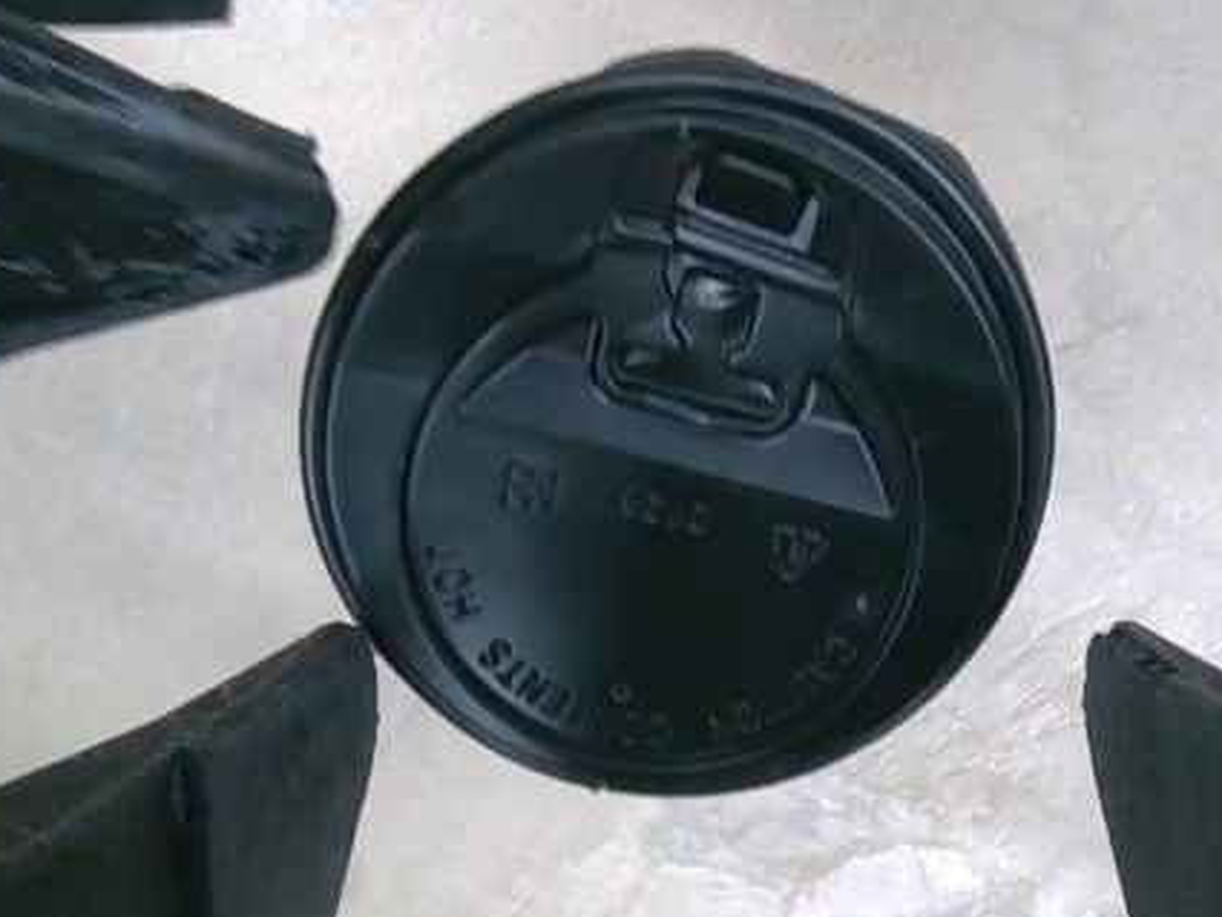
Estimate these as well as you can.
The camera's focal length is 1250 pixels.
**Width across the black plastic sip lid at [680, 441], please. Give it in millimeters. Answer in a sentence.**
From the image, the width of the black plastic sip lid at [680, 441] is estimated at 85 millimeters.

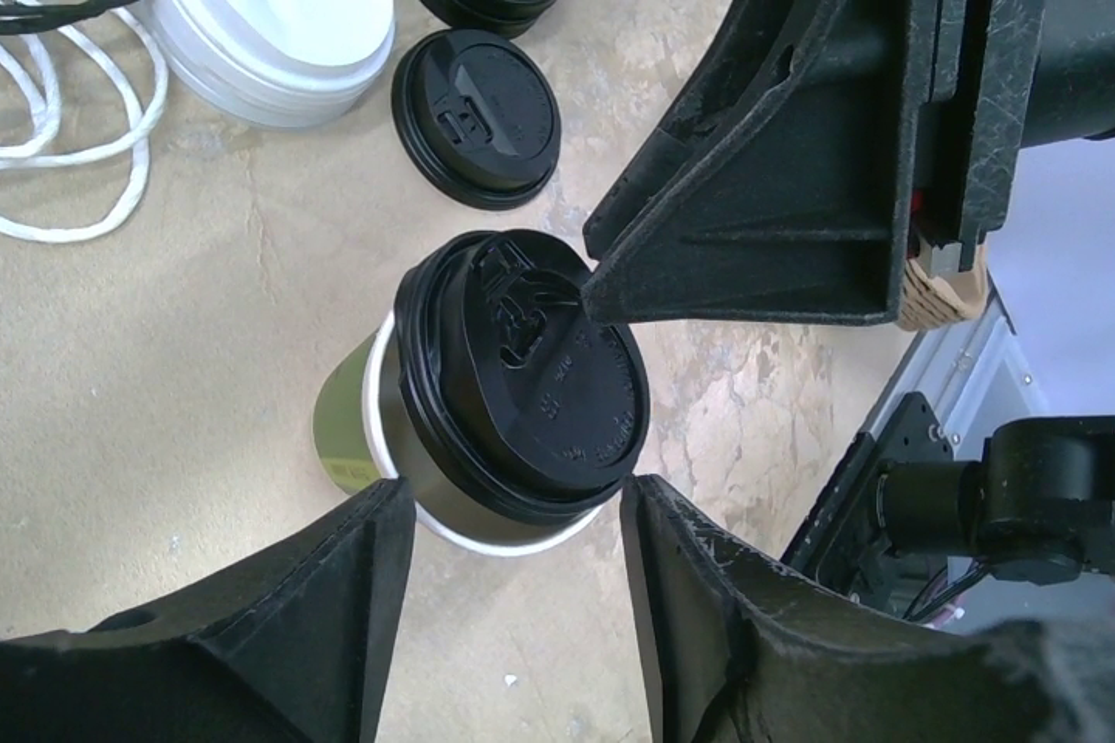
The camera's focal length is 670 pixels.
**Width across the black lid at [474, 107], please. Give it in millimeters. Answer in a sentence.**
From the image, the width of the black lid at [474, 107] is estimated at 87 millimeters.

